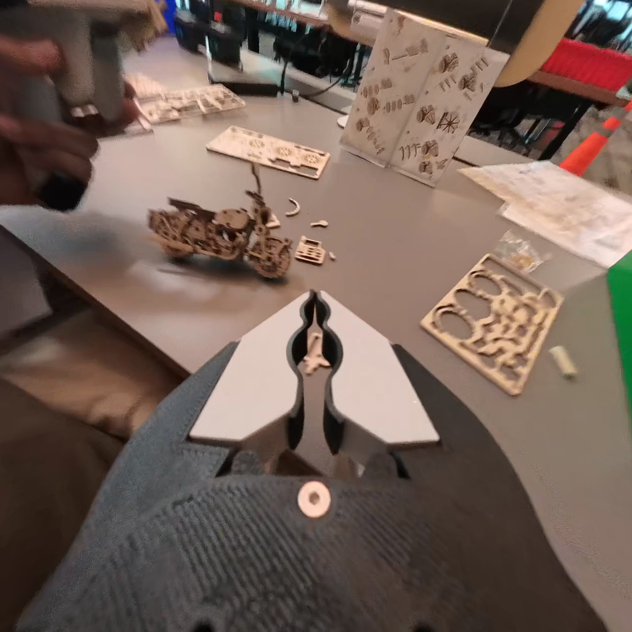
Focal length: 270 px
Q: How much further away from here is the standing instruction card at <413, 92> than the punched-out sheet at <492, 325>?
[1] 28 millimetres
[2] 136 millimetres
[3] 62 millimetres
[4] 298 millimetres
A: [2]
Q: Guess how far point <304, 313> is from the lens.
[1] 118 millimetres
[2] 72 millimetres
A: [1]
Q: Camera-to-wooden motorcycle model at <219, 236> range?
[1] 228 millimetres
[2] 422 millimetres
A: [1]
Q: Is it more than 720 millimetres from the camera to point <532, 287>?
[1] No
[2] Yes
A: [1]
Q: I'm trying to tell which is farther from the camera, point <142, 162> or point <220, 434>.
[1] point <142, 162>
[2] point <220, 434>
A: [1]
